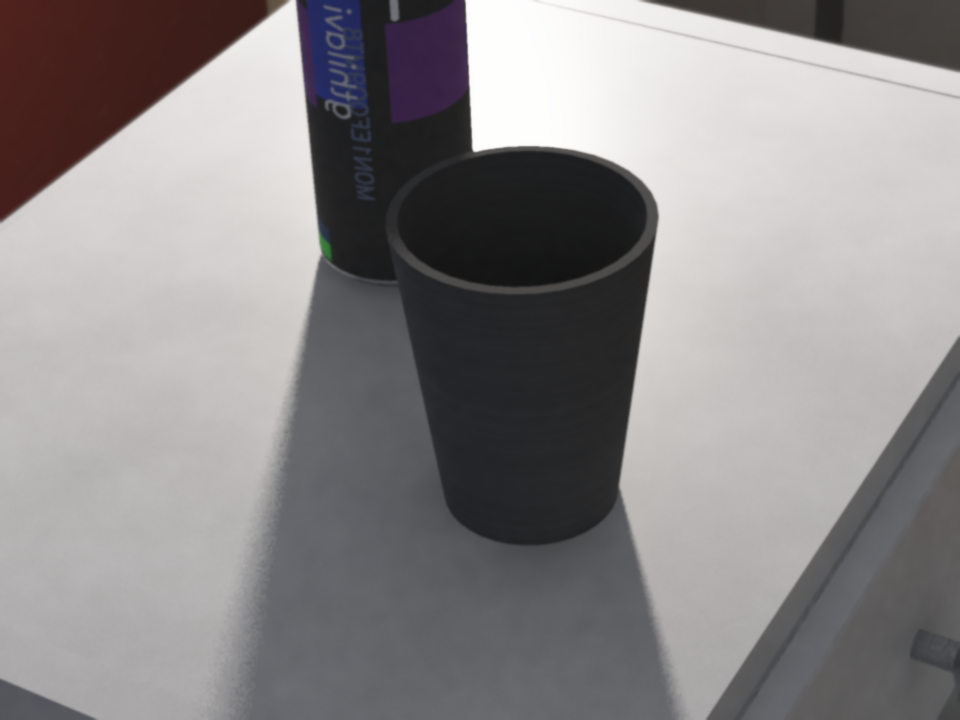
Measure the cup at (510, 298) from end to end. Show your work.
Actual size ≈ 11.0 cm
Endpoints: (475, 533), (533, 145)
Size in the image = √((533 − 475)² + (533 − 145)²) = 392 px
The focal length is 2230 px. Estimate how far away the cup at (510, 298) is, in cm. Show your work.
Depth = focal length × actual size / size in the image = 2230 × 11.0 / 392 = 62.6 cm
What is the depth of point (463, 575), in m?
0.618
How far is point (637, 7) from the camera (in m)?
0.880
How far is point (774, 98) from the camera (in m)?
0.820
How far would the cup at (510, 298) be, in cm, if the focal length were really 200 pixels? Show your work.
Depth = focal length × actual size / size in the image = 200 × 11.0 / 392 = 5.6 cm
